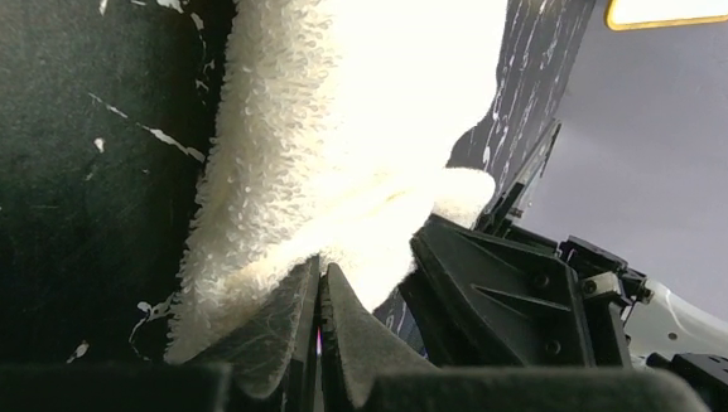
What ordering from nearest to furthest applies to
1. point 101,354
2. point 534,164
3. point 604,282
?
point 101,354, point 604,282, point 534,164

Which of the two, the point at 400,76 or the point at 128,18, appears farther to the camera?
the point at 400,76

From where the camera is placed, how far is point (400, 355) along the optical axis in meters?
0.084

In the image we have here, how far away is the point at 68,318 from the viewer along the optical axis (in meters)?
0.089

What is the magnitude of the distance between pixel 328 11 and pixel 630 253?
0.827m

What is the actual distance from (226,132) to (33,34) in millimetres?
43

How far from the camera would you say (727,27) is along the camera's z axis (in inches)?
25.26

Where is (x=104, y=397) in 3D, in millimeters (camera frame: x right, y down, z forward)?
(-16, 12, 32)

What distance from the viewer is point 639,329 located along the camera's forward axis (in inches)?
19.28

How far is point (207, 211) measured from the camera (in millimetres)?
110

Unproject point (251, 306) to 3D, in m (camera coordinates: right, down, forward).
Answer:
(-0.025, 0.022, 0.120)

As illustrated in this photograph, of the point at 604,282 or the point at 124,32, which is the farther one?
the point at 604,282

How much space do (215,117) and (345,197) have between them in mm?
49

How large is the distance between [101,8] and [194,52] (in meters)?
0.021

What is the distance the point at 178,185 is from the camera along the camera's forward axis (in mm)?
103

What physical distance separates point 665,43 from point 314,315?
0.713 meters

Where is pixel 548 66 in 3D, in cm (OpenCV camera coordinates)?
(16.4, -12.5, 49.9)

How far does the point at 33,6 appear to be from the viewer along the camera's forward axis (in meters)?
0.065

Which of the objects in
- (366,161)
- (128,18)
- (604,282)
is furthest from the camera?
(604,282)

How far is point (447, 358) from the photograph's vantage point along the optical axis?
22.1 cm

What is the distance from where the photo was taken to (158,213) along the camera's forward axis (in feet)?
0.331

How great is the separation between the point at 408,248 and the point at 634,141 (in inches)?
25.59
